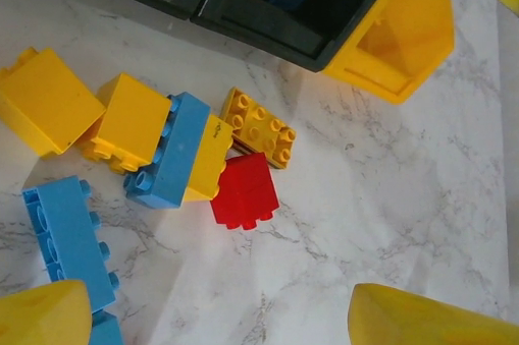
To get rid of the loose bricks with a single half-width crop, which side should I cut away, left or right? Left
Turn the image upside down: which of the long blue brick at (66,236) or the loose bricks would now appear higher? The long blue brick
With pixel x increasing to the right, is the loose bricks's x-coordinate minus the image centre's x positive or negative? Negative
